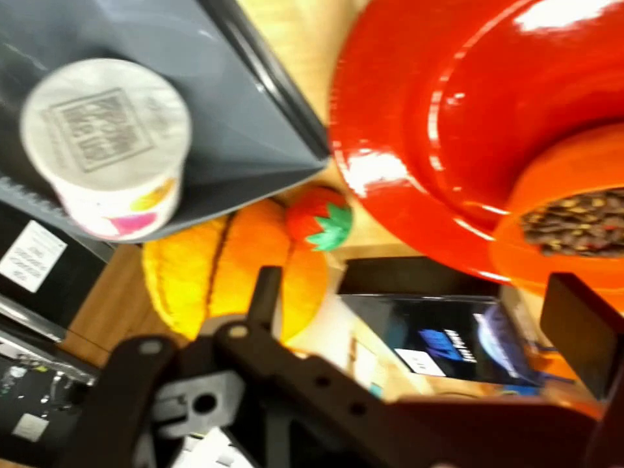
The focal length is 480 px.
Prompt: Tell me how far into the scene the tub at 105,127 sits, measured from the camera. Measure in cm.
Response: about 24.6 cm

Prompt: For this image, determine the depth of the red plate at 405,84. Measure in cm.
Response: about 22.3 cm

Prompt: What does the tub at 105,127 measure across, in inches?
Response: about 3.3 in

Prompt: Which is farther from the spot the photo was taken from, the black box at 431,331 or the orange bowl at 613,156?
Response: the black box

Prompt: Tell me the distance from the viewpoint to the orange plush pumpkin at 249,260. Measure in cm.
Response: about 31.4 cm

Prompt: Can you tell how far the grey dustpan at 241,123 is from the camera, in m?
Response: about 0.289 m

